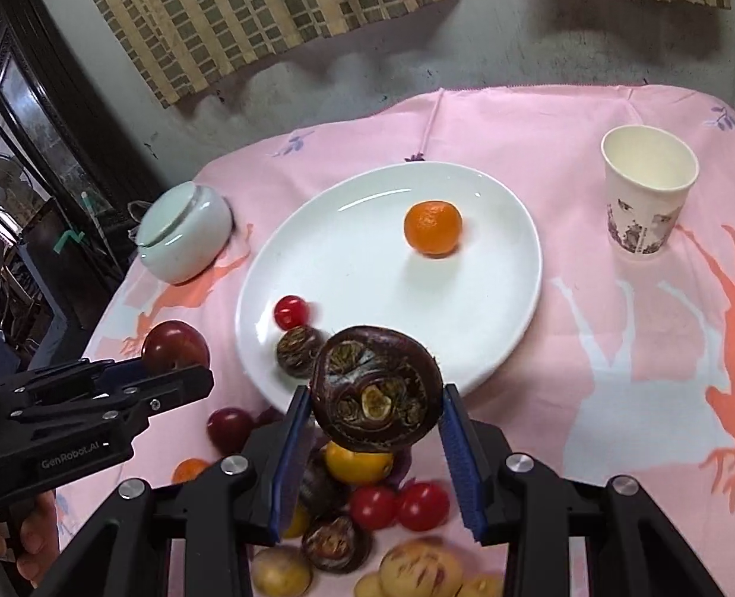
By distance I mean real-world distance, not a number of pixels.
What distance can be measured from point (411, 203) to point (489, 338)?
0.160 m

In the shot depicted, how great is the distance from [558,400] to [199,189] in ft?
1.473

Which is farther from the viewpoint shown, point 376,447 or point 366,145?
point 366,145

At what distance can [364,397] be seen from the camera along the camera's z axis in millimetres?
107

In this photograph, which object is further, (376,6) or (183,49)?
(183,49)

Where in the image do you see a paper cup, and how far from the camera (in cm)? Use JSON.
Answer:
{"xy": [648, 194], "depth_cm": 16.6}

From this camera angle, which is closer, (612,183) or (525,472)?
(525,472)

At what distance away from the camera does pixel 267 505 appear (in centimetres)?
6.5

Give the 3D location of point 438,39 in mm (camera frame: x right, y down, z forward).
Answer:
(164, -622, 703)

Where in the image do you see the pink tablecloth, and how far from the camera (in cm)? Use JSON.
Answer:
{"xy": [681, 361], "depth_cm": 16.7}

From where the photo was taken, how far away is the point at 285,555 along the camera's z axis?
188 mm

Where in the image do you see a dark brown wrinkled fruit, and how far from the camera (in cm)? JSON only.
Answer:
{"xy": [375, 384], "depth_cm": 10.8}

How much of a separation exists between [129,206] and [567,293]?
137.9cm

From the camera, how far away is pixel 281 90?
92.1 centimetres

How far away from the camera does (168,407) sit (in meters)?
0.152

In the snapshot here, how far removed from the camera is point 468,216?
30.2 centimetres

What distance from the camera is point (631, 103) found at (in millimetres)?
297

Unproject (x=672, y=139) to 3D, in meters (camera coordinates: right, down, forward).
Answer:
(0.212, -0.113, 0.169)

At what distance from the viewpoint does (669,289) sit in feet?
0.638

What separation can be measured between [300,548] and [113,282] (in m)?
1.821
